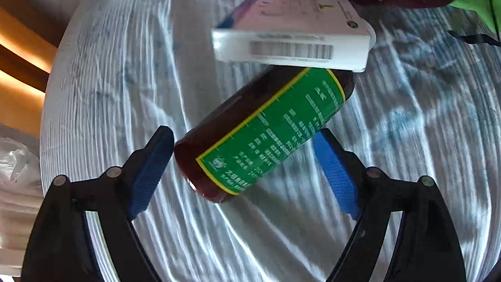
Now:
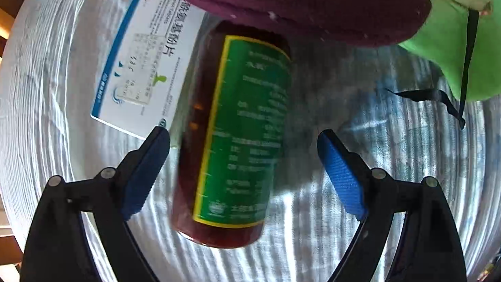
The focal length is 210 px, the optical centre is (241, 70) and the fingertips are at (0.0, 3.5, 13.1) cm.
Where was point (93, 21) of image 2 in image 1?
[192, 20]
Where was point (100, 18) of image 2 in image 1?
[201, 17]
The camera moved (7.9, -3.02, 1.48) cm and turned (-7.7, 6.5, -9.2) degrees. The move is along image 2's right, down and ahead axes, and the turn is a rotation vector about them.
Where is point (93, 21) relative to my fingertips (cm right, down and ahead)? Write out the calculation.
Match in image 1: (192, 20)
Lens distortion: too large to triangulate
Depth ~ 14.8 cm
Right of the camera ~ -13.3 cm
Down from the camera ~ -4.4 cm
From the fingertips = (right, down, depth) - fingertips = (-13.3, -4.4, 14.8) - (0.0, 3.5, 13.1) = (-13.3, -7.9, 1.7) cm
Between the fingers? no
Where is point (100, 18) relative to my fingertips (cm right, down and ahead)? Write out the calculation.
Match in image 1: (201, 17)
Lens distortion: too large to triangulate
Depth ~ 14.8 cm
Right of the camera ~ -12.4 cm
Down from the camera ~ -4.5 cm
From the fingertips = (right, down, depth) - fingertips = (-12.4, -4.5, 14.8) - (0.0, 3.5, 13.1) = (-12.4, -8.0, 1.7) cm
Between the fingers? no
